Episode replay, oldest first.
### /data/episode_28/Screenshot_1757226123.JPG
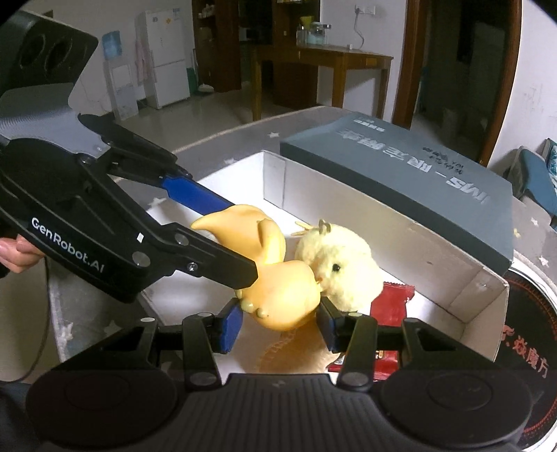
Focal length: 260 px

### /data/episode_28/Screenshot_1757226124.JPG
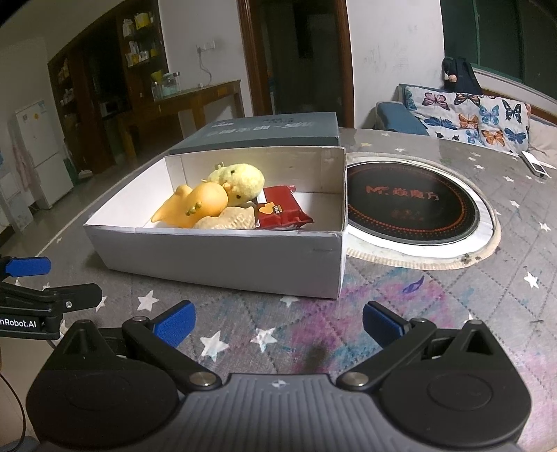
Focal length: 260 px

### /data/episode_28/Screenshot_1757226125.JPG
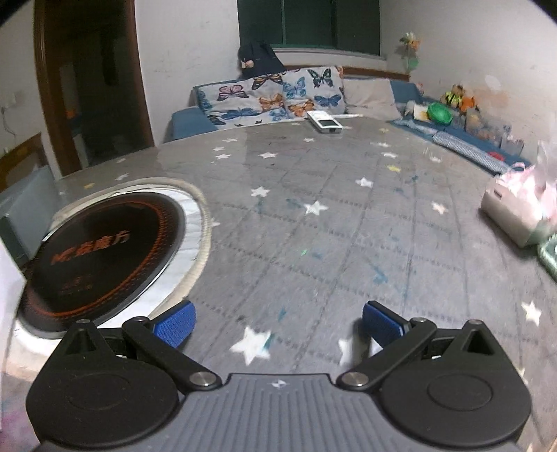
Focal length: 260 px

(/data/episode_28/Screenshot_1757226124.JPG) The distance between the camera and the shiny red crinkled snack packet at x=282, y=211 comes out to 269 mm.
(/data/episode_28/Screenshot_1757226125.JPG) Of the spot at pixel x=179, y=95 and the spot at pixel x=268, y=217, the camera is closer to the spot at pixel x=268, y=217.
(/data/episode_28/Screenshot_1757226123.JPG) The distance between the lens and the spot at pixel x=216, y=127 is 2181 mm.
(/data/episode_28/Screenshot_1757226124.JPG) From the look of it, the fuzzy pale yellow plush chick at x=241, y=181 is 278 mm from the camera.
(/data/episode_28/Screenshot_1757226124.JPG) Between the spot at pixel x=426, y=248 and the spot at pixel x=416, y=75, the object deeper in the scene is the spot at pixel x=416, y=75.
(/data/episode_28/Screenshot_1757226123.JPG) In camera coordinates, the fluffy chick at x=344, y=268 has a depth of 167 mm.
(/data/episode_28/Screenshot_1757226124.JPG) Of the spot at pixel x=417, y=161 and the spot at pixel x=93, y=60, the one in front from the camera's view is the spot at pixel x=417, y=161.
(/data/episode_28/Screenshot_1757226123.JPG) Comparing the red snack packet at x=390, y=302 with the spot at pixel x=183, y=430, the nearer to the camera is the spot at pixel x=183, y=430.
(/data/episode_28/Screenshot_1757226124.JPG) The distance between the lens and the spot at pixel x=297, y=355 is 171 mm.
